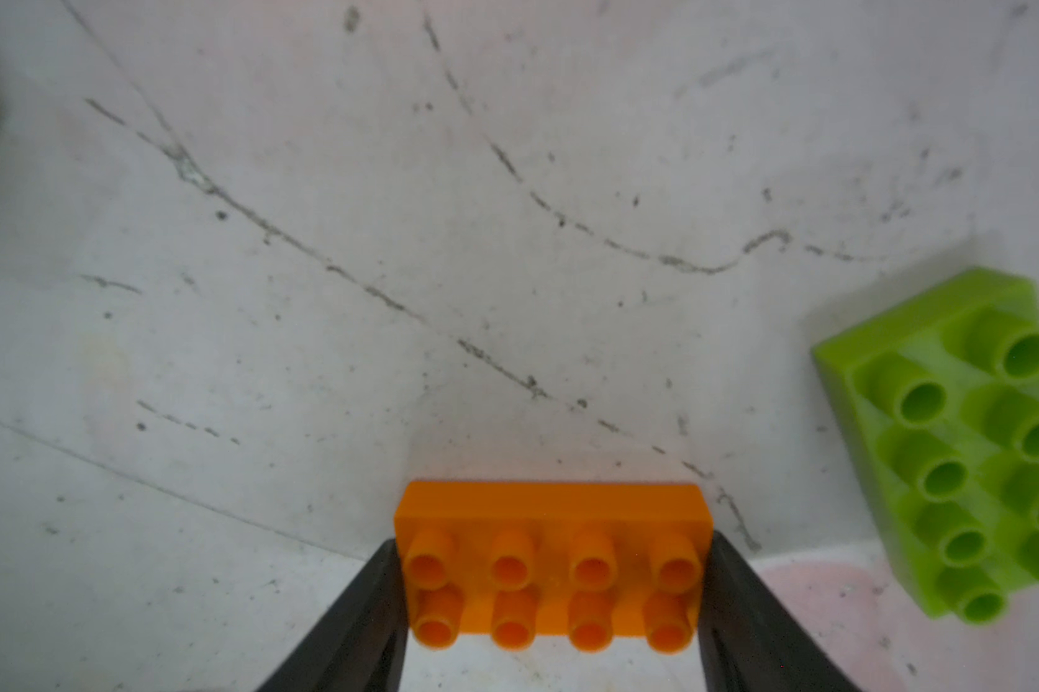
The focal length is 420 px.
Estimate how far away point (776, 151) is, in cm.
7.0
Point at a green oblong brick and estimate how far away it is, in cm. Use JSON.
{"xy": [962, 446], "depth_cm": 7.7}
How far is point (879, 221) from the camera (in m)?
0.07
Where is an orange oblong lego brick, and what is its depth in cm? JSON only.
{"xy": [551, 576], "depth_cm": 8.5}
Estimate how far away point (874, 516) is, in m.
0.09
